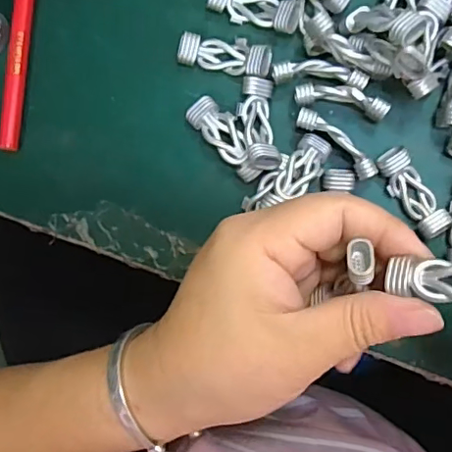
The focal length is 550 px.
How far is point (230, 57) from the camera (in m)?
0.260
